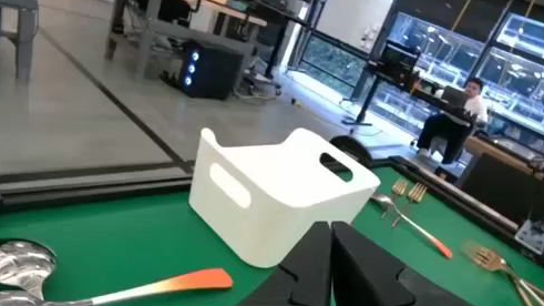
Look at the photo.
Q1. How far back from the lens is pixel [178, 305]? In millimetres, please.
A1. From the viewpoint of this photo, pixel [178, 305] is 270 millimetres away.

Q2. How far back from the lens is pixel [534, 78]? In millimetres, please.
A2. From the viewpoint of this photo, pixel [534, 78] is 4146 millimetres away.

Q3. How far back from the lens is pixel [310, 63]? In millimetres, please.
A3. From the viewpoint of this photo, pixel [310, 63] is 5709 millimetres away.

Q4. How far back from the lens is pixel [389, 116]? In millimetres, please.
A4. From the viewpoint of this photo, pixel [389, 116] is 5066 millimetres away.

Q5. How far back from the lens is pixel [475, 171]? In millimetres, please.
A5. From the viewpoint of this photo, pixel [475, 171] is 1787 millimetres away.

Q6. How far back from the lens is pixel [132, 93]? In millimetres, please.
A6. From the viewpoint of this photo, pixel [132, 93] is 3062 millimetres away.

